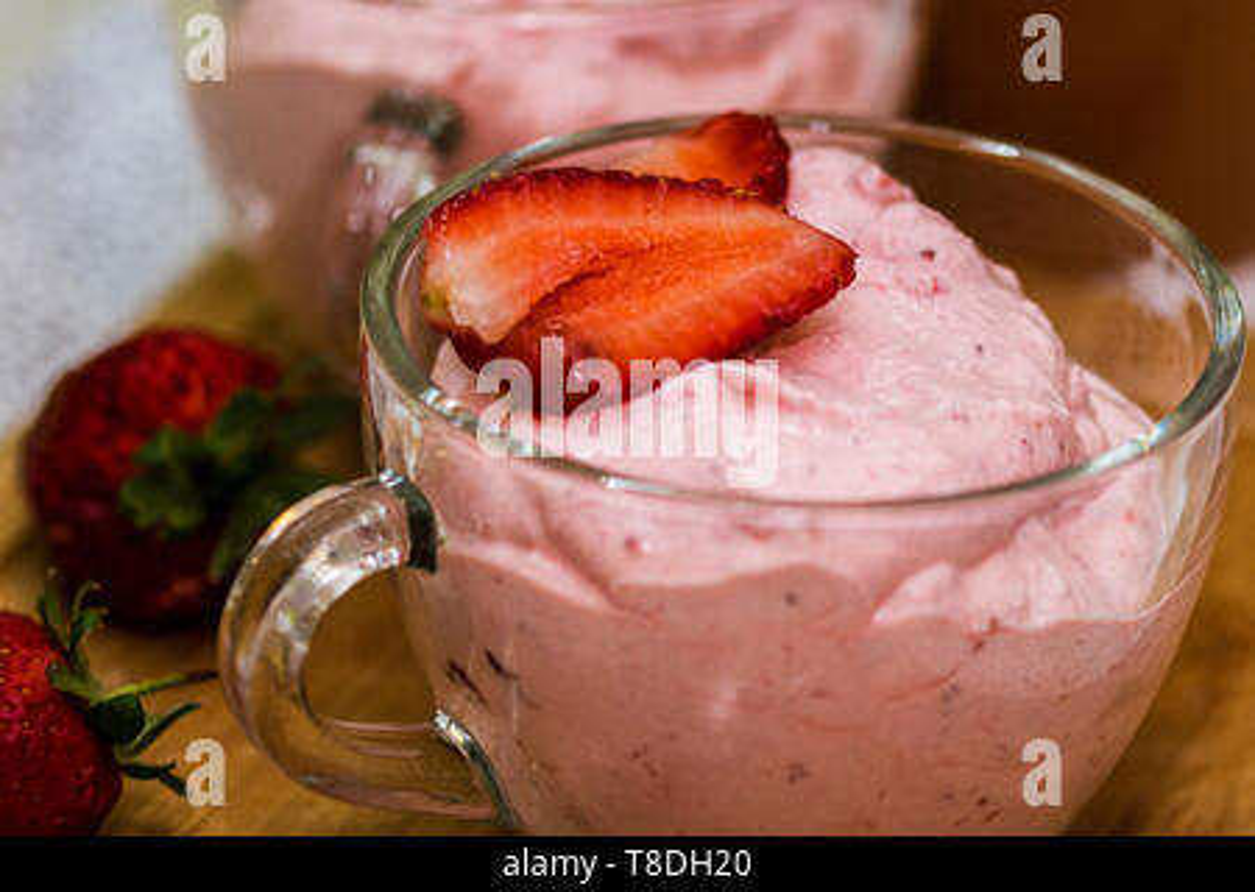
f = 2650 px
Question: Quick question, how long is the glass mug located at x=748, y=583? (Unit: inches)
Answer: around 4.2 inches

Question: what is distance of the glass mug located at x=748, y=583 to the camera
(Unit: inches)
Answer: around 10.2 inches

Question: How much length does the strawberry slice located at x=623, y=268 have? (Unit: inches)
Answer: around 1.8 inches

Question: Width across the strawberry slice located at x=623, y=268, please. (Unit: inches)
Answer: around 0.8 inches

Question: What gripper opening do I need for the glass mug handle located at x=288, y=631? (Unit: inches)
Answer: around 1.0 inches

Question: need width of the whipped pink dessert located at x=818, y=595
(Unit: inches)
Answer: around 3.0 inches

